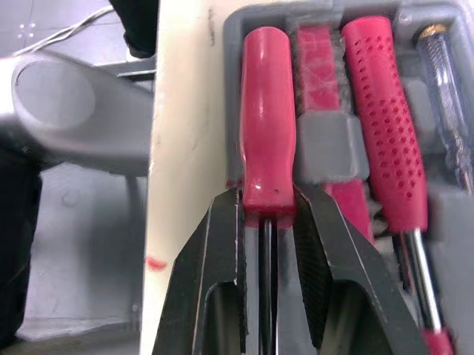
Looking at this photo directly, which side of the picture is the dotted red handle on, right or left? Right.
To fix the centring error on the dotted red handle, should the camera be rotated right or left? Right.
